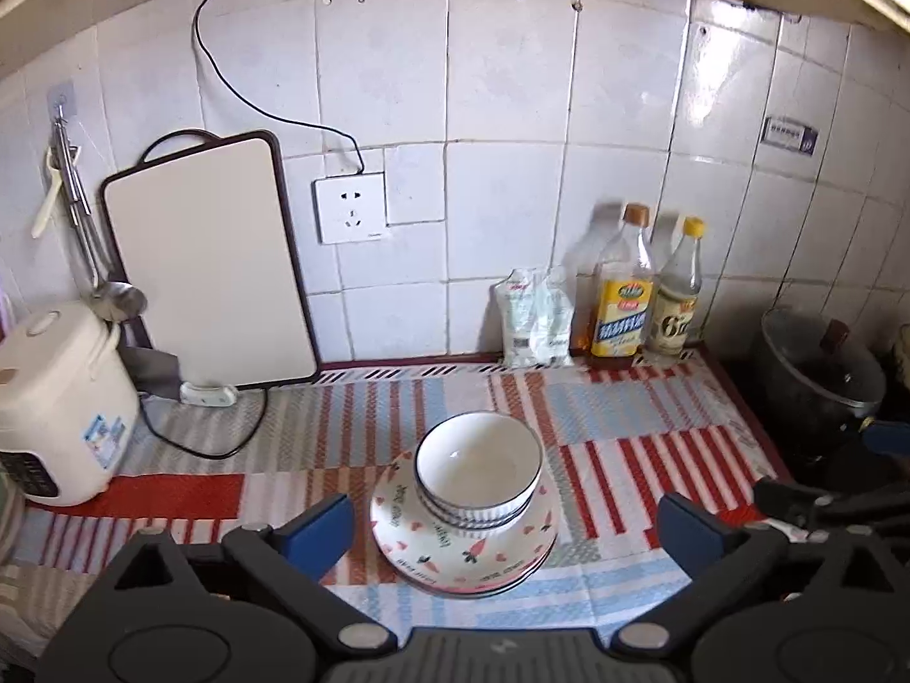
1. How much is the width of the bowl at pixel (475, 463)? No need to be exact.
12 cm
2. Can you tell how far the bowl at pixel (475, 463) is from the camera? No need to be exact.
48 cm
3. Say how far the plate at pixel (447, 558) is from the bowl at pixel (475, 463). No need to be exact.
11 cm
